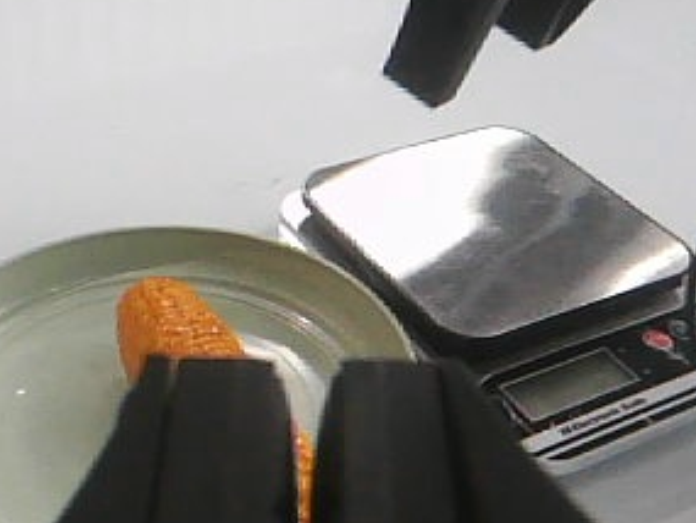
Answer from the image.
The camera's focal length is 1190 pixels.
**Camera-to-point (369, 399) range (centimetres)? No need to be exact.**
11

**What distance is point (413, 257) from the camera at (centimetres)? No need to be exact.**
52

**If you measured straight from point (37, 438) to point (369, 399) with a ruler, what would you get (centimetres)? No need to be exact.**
37

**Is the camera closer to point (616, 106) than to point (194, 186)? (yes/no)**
no

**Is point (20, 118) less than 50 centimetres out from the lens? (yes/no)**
no

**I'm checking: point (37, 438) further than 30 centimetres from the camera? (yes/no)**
yes

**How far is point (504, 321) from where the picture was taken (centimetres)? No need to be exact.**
49

